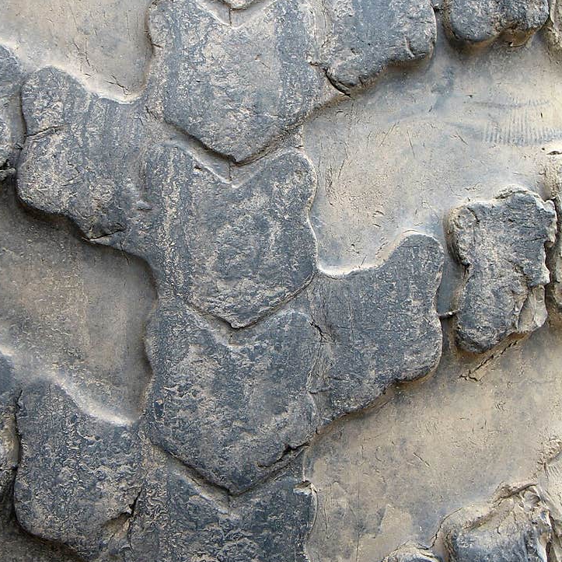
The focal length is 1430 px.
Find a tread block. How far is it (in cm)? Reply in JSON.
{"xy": [232, 392], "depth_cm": 63.3}
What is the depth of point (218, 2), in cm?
65.8
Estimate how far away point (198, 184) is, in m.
0.640
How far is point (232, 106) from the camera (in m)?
0.645
